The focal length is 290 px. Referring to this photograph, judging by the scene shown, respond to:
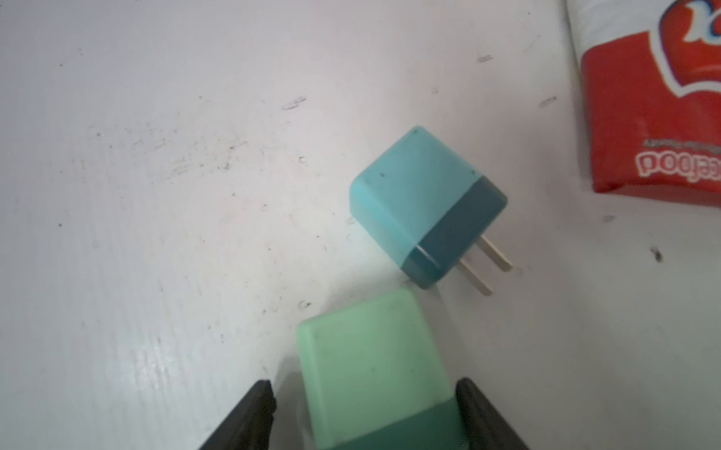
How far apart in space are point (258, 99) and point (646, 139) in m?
0.17

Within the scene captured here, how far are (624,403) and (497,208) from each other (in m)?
0.09

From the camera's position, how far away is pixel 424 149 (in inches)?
4.21

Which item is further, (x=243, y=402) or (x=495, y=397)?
(x=495, y=397)

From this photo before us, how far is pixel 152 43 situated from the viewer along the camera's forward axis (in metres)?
0.15

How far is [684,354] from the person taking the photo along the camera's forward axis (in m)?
0.11

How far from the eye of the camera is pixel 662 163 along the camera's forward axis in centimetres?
11.3

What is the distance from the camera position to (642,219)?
13.0 cm

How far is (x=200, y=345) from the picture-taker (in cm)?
10.6

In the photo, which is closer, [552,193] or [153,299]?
[153,299]

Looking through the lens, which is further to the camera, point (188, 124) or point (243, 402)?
point (188, 124)

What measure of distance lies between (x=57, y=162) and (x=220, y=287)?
93mm

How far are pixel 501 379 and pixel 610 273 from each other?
0.07m

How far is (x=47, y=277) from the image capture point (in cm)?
11.1

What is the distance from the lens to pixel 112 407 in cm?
9.8

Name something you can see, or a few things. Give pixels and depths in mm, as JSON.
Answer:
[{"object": "white table", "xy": [133, 201], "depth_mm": 123}]

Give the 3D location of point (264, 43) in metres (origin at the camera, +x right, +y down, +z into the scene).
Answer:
(-0.051, -0.091, 0.155)

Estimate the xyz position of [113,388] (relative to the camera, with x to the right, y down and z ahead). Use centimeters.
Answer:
(-8.6, 5.3, 10.0)
